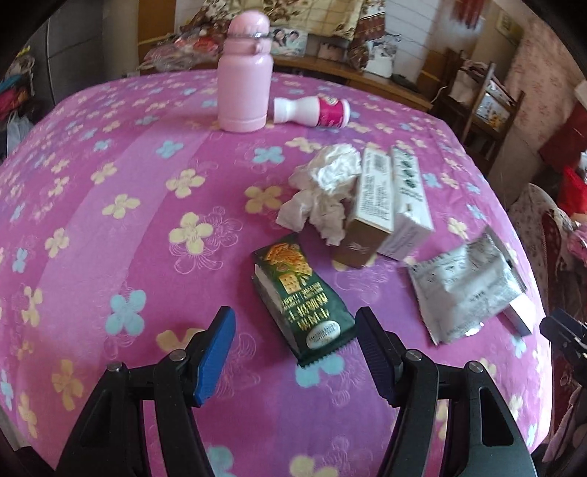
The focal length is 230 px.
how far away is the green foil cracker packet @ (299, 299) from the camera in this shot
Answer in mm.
~133 mm
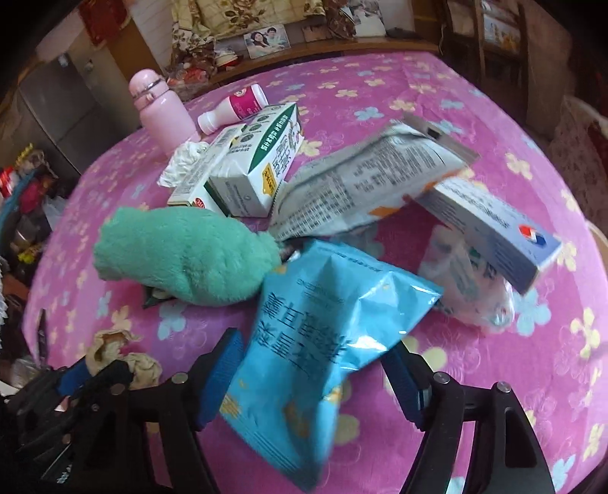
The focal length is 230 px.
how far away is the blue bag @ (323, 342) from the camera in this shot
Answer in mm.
~96 mm
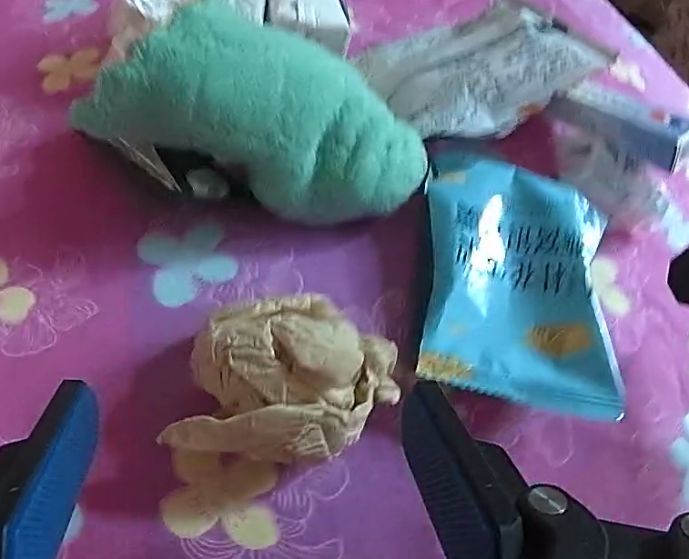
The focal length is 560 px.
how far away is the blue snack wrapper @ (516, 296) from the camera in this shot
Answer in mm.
~198 mm
